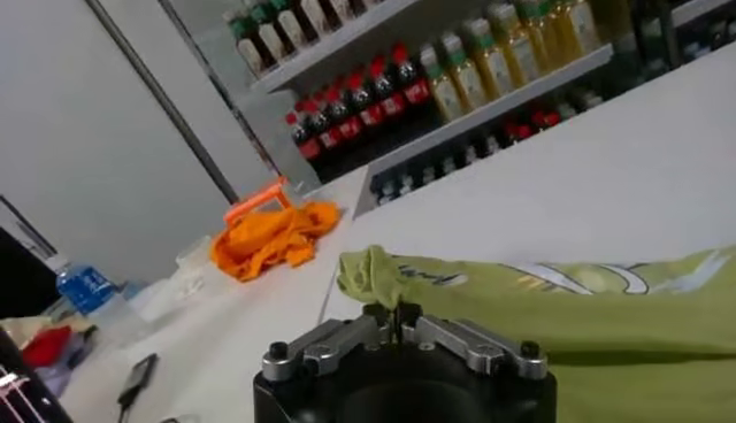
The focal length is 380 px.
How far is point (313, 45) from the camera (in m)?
1.048
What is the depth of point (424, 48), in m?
1.098
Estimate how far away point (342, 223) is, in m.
0.681
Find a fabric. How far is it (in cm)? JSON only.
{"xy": [271, 237], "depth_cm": 70.4}
